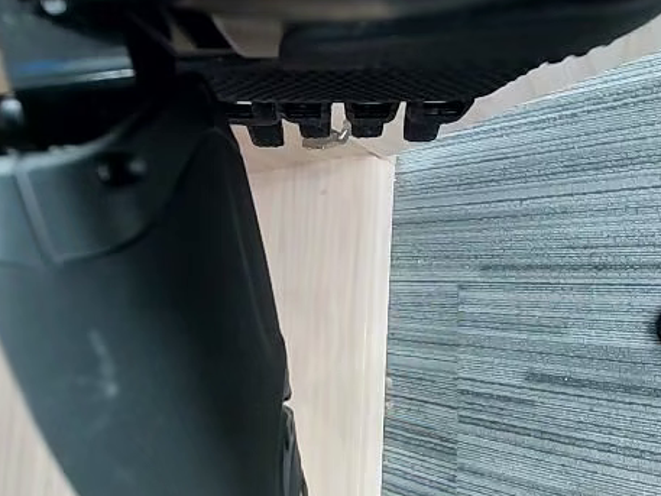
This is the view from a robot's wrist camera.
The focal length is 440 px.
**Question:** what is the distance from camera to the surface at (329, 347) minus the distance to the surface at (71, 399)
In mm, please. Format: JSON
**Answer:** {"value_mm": 645}

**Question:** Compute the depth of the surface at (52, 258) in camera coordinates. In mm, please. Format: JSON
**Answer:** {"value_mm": 48}

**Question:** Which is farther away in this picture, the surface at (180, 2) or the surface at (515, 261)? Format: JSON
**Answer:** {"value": "surface at (515, 261)"}

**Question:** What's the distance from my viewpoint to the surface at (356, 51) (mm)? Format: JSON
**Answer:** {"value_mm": 63}

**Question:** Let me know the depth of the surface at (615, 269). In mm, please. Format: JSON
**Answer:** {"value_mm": 527}

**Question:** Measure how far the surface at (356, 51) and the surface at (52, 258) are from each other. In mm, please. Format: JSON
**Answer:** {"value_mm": 47}

